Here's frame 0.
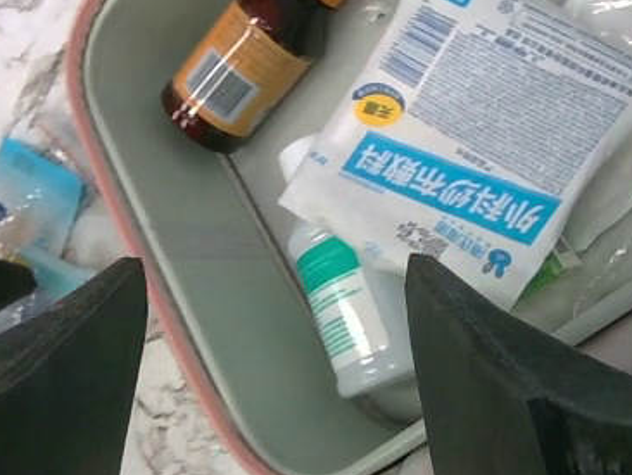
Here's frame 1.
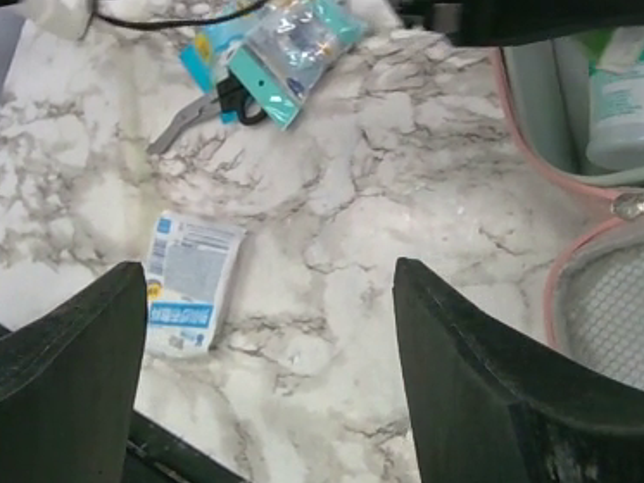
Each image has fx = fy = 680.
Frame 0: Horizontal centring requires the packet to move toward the left.
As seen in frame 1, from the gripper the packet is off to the left.
